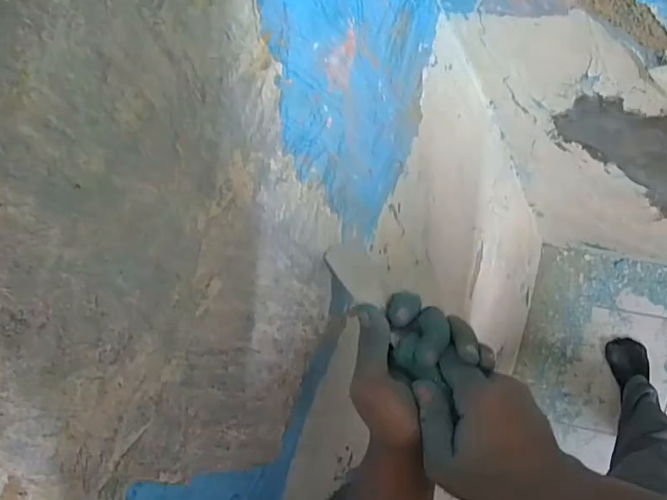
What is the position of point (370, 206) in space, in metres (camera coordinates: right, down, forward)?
(0.028, -0.033, 0.392)

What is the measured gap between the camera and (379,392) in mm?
323

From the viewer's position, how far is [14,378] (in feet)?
0.551

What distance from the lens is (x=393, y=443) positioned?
0.323m

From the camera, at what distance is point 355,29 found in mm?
328

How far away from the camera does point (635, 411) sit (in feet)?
3.110

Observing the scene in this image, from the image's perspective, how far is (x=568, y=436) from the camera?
3.880ft

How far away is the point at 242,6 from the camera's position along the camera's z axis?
23.7cm

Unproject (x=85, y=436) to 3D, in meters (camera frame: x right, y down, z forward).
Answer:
(-0.108, 0.086, 0.203)

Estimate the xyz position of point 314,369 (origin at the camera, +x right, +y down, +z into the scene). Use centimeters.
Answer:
(-1.3, 8.7, 37.1)

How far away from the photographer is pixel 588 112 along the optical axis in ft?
1.784

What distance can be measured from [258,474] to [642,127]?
546 millimetres

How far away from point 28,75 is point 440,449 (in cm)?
29.1

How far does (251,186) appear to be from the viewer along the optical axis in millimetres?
273

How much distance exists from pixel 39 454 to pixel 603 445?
4.282 ft
